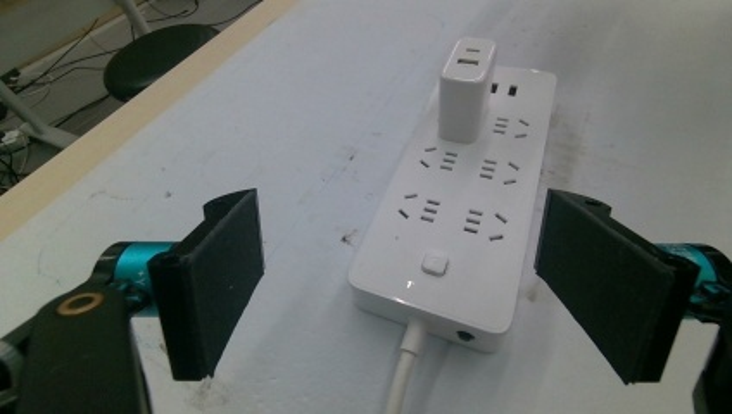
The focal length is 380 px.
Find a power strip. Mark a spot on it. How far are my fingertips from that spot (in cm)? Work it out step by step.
Where the fingertips would meet: pixel (398, 231), depth ≈ 11.4 cm
Power strip: pixel (437, 263), depth ≈ 19.8 cm
Forward = object depth - fingertip depth = 19.8 - 11.4 = 8.4 cm
Right of the fingertips ≈ 2.8 cm
Down from the fingertips ≈ 2.2 cm
Distance = sqrt(forward^2 + right^2 + down^2) = sqrt(8.4^2 + 2.8^2 + 2.2^2) = 9.1 cm
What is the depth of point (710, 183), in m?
0.24
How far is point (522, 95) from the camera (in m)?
0.27
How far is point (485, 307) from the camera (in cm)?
18.2
